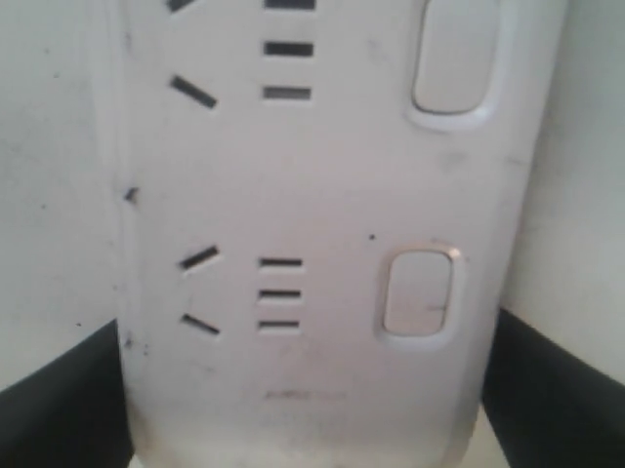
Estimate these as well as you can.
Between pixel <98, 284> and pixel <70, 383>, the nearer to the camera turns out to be pixel <70, 383>.
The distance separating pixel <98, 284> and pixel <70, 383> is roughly 3.6 cm.
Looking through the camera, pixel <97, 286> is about 11.5 cm away.
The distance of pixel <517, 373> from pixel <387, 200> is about 5.0 cm.
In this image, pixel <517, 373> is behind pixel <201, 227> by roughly 2.1 cm.
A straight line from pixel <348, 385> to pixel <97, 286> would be 6.5 cm long.
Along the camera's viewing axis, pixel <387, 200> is 7.5 cm out.
